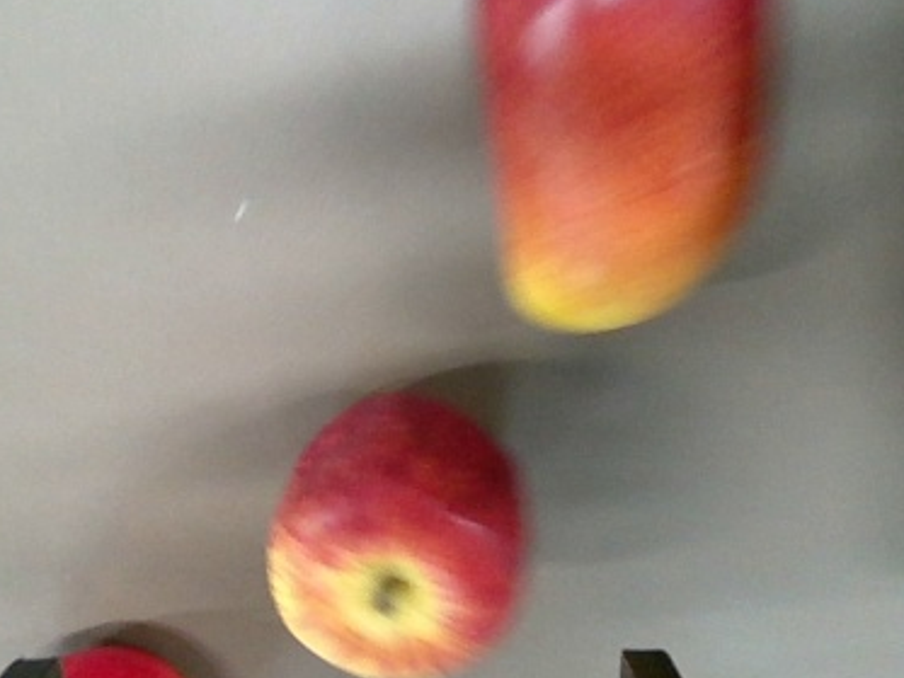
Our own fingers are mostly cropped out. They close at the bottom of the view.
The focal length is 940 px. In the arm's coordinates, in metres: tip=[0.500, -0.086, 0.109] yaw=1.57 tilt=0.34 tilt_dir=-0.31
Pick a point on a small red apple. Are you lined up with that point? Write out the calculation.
Small red apple: at (396, 533)
Spot straight below the gripper: (394, 461)
Error right in the picture ≈ 0.002 m
Error up in the picture ≈ -0.012 m
Picture right, in the arm's axes = (cos(yaw), sin(yaw)) = (cos(1.57), sin(1.57)) = (0.001, 1.000)
Picture up, in the arm's axes = (-sin(yaw), cos(yaw)) = (-1.000, 0.001)
Move = error right * picture right + error up * picture up = 0.002 * (0.001, 1.000) + (-0.012) * (-1.000, 0.001) = (0.012, 0.002) m
Target = tip + move = (0.500, -0.086) + (0.012, 0.002) = (0.512, -0.084) m
Distance to move = sqrt(0.012^2 + 0.002^2) = 0.012 m
Lined up (within 0.02 m)? 0.012 < 0.02, so yes
